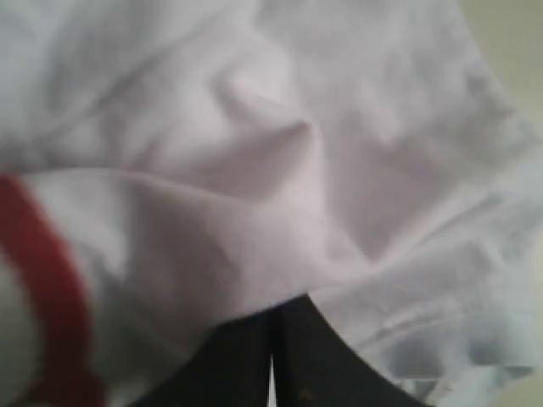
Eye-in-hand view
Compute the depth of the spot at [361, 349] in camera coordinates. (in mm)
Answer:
The camera is 123 mm from the spot at [361, 349].
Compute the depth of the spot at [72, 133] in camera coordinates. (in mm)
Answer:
The camera is 93 mm from the spot at [72, 133].
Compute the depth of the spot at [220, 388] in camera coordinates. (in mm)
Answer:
The camera is 64 mm from the spot at [220, 388].
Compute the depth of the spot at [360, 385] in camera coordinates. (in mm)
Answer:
The camera is 66 mm from the spot at [360, 385].
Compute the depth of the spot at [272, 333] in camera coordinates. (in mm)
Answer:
The camera is 101 mm from the spot at [272, 333].
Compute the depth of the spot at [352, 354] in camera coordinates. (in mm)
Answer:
The camera is 77 mm from the spot at [352, 354].
